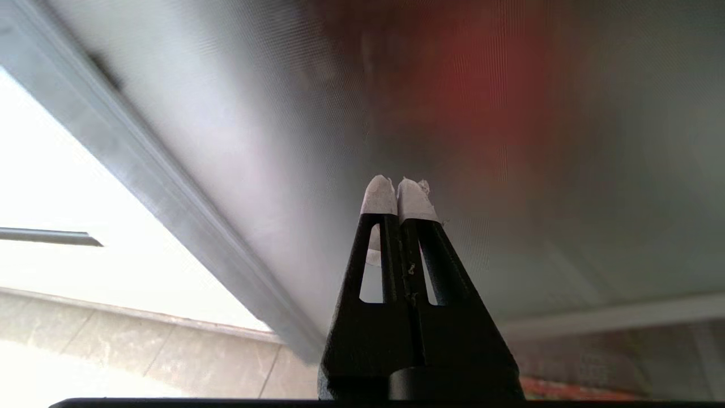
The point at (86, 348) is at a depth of 1.75 m.
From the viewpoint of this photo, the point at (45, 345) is 1.84 m away.
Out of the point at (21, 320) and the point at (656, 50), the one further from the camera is the point at (21, 320).
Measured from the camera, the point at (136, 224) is 1.04 m away.
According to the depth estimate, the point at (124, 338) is 1.72 m from the camera.
